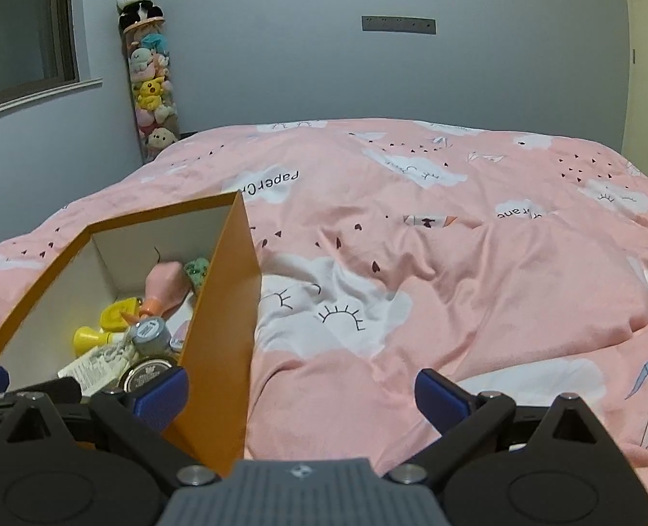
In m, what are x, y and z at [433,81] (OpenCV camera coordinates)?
(0.628, -1.037, 1.805)

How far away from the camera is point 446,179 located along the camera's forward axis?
728 millimetres

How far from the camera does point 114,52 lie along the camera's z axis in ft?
5.179

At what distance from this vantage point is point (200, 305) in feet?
0.691

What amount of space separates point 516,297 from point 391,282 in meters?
0.148

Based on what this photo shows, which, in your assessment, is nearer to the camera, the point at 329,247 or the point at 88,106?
the point at 329,247

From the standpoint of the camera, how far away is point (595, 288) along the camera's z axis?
0.274 m

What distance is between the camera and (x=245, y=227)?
0.367 metres

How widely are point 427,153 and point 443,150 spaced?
0.273 ft

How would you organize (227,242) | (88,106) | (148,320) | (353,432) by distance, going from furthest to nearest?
(88,106) → (148,320) → (227,242) → (353,432)

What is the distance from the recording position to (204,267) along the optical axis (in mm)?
388

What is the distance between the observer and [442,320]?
13.67 inches

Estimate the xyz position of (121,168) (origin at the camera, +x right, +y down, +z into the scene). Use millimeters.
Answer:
(-1155, -564, 1805)

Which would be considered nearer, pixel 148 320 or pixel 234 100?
pixel 148 320

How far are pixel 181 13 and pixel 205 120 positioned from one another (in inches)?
28.84

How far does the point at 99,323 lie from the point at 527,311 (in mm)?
465

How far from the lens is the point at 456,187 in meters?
0.690

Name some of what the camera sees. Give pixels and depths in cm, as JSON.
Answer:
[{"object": "box", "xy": [232, 308], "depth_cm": 27.8}, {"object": "pink duvet", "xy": [454, 270], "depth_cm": 38.4}]
